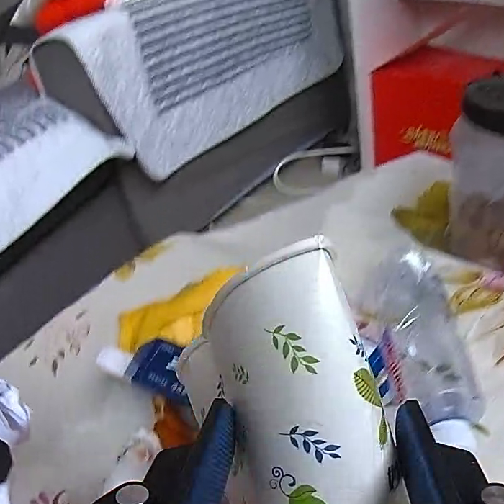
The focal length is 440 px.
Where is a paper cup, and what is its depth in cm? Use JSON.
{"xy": [324, 494], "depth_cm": 9.8}
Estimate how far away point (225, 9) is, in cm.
71.6
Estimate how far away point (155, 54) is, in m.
0.637
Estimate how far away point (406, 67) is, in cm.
87.3
